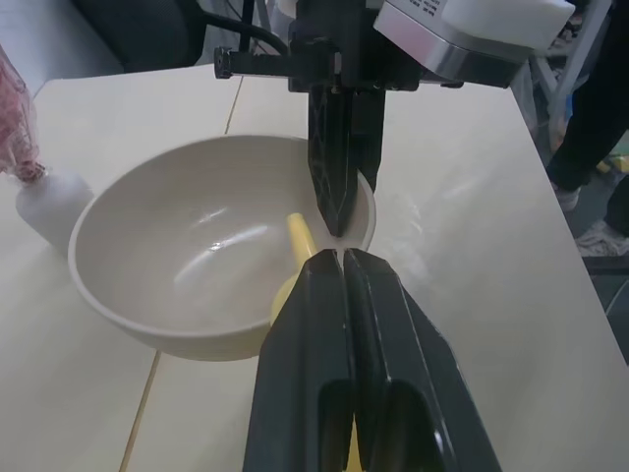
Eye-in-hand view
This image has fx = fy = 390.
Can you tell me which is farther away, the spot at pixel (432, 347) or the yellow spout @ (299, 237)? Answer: The farther one is the yellow spout @ (299, 237).
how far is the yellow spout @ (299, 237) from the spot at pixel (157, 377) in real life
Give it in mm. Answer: approx 228mm
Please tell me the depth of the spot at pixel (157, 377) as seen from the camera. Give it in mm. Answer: That's 319mm.
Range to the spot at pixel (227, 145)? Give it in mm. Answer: 217mm from the camera.
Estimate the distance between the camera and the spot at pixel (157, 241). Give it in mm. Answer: It's 208mm away.
